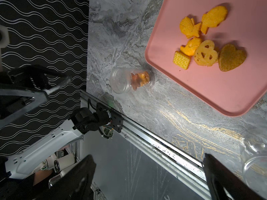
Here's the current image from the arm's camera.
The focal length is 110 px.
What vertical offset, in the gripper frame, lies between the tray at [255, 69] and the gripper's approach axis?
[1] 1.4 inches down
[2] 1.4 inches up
[2] 1.4 inches up

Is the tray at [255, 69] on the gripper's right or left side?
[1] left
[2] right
[2] right

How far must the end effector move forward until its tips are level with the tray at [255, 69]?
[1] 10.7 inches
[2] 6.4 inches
[2] 6.4 inches

